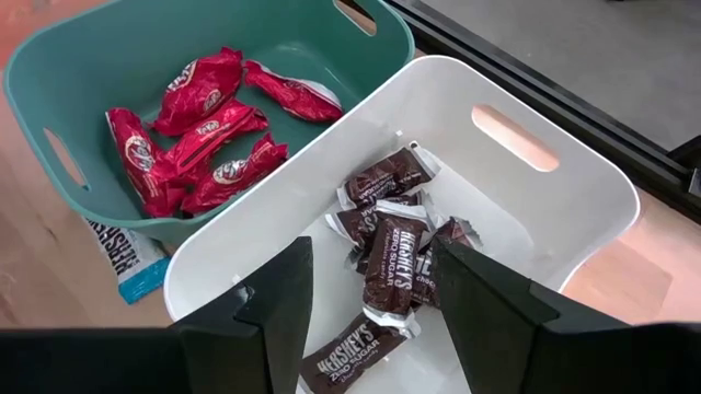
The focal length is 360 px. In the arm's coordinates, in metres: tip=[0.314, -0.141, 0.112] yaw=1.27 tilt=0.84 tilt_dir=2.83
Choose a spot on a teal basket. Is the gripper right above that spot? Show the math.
Teal basket: pixel (66, 66)
Spot straight below the gripper: (367, 309)
Error right in the picture ≈ -0.179 m
Error up in the picture ≈ 0.133 m
Picture right, in the arm's axes = (cos(yaw), sin(yaw)) = (cos(1.27), sin(1.27)) = (0.296, 0.955)
Picture up, in the arm's axes = (-sin(yaw), cos(yaw)) = (-0.955, 0.296)
Move = error right × picture right + error up × picture up = -0.179 × (0.296, 0.955) + 0.133 × (-0.955, 0.296) = (-0.180, -0.132) m
Target = tip + move = (0.314, -0.141) + (-0.180, -0.132) = (0.134, -0.273) m
Distance to move = √((-0.180)² + (-0.132)²) = 0.223 m
Lined up (within 0.02 m)? 0.223 ≥ 0.02, so no
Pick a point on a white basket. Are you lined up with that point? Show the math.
White basket: pixel (570, 187)
Spot straight below the gripper: (367, 309)
Error right in the picture ≈ 0.111 m
Error up in the picture ≈ 0.060 m
Picture right, in the arm's axes = (cos(yaw), sin(yaw)) = (cos(1.27), sin(1.27)) = (0.296, 0.955)
Picture up, in the arm's axes = (-sin(yaw), cos(yaw)) = (-0.955, 0.296)
Move = error right × picture right + error up × picture up = 0.111 × (0.296, 0.955) + 0.060 × (-0.955, 0.296) = (-0.024, 0.124) m
Target = tip + move = (0.314, -0.141) + (-0.024, 0.124) = (0.290, -0.017) m
Distance to move = √((-0.024)² + 0.124²) = 0.126 m
Lined up (within 0.02 m)? 0.126 ≥ 0.02, so no
